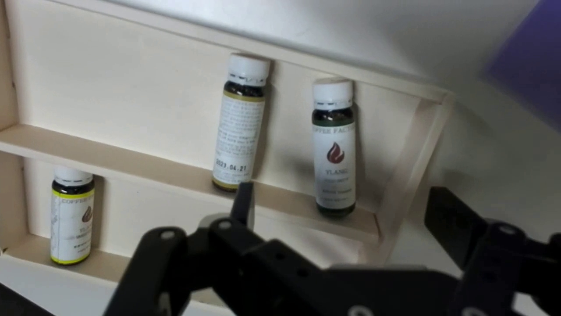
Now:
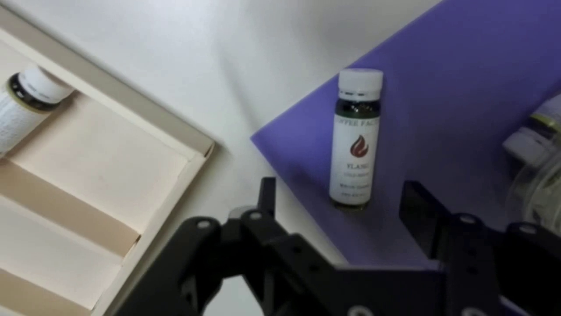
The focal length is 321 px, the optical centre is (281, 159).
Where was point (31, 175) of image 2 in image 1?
[266, 186]
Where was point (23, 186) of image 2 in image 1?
[267, 196]
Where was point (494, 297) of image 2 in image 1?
on the gripper
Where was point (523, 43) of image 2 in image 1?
out of view
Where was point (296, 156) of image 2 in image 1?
[538, 68]
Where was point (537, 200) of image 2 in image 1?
out of view
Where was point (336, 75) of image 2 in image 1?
out of view
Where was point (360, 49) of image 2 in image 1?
out of view
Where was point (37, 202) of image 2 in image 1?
[286, 205]
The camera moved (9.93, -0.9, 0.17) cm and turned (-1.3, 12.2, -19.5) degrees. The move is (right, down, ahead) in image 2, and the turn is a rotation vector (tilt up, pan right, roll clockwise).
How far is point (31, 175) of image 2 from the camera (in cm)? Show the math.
Match in image 1: (266, 186)
Lens distortion: small
With the camera's turn undone = (266, 186) rotated by (1.3, -12.2, 19.5) degrees = (190, 161)
Parallax in x = 190 − 31 = 159 px
Pixels from centre = 190 − 281 = -91 px
Depth = (focal length × move right − pixels from centre × move ahead) / parallax = (321 × 9.93 − (-91) × 0.17) / 159 = (3187.53 − (-15.47)) / 159 = 3203 / 159 = 20.1 cm
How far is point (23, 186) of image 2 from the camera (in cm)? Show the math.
Match in image 1: (267, 196)
Lens distortion: small
With the camera's turn undone = (267, 196) rotated by (1.3, -12.2, 19.5) degrees = (187, 171)
Parallax in x = 187 − 23 = 164 px
Pixels from centre = 187 − 281 = -94 px
Depth = (focal length × move right − pixels from centre × move ahead) / parallax = (321 × 9.93 − (-94) × 0.17) / 164 = (3187.53 − (-15.98)) / 164 = 3203.51 / 164 = 19.5 cm
